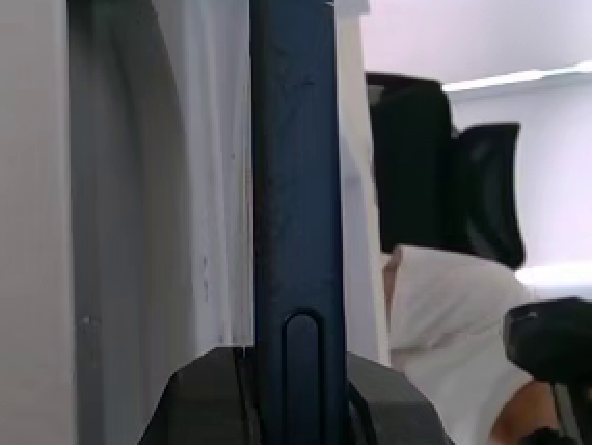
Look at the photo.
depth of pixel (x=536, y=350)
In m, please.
0.23
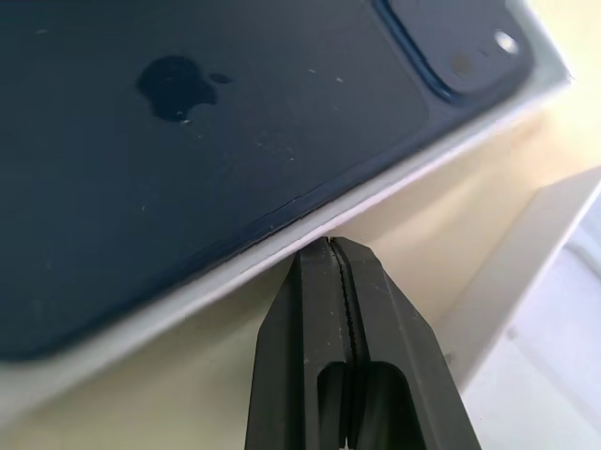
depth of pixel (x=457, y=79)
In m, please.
0.09
